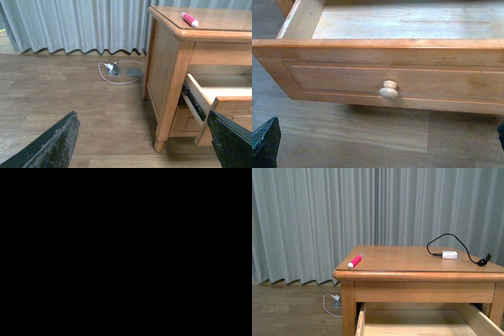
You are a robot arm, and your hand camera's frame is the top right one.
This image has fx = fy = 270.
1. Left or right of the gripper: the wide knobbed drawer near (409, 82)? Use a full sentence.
To grasp the wide knobbed drawer near (409, 82), the jaws have to slide right.
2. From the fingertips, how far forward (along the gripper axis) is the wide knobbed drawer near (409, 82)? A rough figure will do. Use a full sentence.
The axial distance from the jaws to the wide knobbed drawer near (409, 82) is 22 cm.
